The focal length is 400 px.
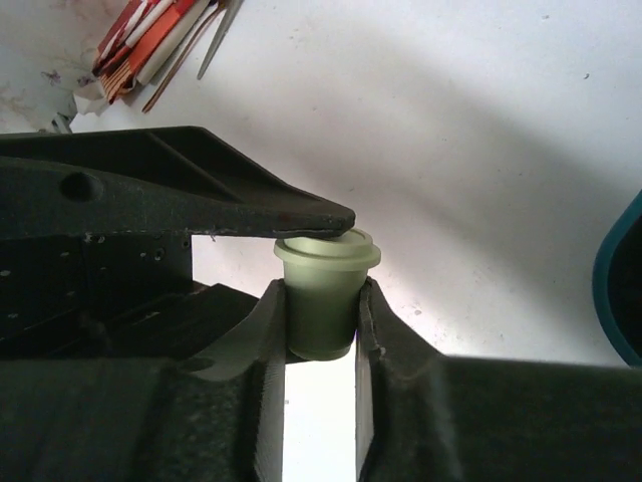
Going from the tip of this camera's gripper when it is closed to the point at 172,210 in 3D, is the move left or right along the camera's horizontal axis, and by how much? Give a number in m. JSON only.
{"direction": "left", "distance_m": 0.036}

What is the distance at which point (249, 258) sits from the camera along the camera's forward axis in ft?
1.178

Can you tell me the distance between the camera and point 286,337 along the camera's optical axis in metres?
0.140

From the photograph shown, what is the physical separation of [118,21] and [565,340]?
67.4 centimetres

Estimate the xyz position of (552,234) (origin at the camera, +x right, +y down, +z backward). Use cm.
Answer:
(14.3, -0.6, -24.4)

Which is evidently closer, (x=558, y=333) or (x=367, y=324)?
(x=367, y=324)

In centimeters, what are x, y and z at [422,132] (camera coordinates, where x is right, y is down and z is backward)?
(7.6, -8.6, -30.3)

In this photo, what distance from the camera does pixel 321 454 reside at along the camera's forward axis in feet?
0.937

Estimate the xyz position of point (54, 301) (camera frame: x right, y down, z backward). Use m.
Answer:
(-0.092, 0.020, -0.134)

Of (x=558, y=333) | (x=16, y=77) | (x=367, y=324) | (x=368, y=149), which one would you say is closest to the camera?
(x=367, y=324)

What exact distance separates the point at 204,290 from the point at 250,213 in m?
0.074

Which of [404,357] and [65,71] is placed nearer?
[404,357]

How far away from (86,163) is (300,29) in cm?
34.0

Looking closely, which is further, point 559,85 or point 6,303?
point 559,85

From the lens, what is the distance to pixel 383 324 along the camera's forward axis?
0.099m

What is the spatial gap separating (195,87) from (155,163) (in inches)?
14.92

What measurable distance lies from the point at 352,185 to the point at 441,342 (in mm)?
140

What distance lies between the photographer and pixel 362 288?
133mm

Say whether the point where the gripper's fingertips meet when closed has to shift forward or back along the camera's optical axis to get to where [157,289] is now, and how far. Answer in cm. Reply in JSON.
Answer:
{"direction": "forward", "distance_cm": 2.0}

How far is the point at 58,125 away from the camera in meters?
0.613

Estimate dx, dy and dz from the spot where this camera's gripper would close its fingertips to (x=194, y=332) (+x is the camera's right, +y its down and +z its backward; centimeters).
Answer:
(-4.4, 1.6, 0.0)

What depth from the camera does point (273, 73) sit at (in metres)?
0.398

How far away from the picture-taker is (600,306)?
0.173 metres

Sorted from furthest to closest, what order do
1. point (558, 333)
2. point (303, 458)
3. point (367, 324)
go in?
point (303, 458) → point (558, 333) → point (367, 324)

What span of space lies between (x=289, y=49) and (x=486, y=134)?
0.223m

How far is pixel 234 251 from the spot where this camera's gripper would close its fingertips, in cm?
23.5

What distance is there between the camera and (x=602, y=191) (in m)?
0.236
